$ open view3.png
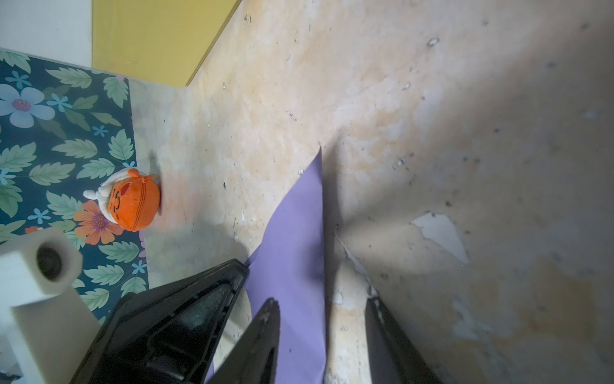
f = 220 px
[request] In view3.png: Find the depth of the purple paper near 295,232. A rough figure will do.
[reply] 13 cm
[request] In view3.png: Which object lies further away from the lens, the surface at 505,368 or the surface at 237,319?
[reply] The surface at 237,319
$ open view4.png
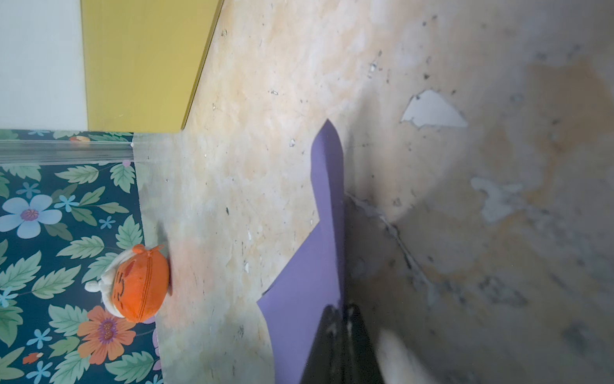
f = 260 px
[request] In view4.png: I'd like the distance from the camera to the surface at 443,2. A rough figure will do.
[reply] 7 cm
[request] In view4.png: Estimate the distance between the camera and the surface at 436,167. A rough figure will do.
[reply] 8 cm
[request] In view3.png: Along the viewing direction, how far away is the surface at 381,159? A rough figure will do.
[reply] 9 cm
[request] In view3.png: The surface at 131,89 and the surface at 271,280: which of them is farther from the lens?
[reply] The surface at 131,89
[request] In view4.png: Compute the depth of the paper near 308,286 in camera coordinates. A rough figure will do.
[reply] 13 cm
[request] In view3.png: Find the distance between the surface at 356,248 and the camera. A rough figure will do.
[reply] 10 cm
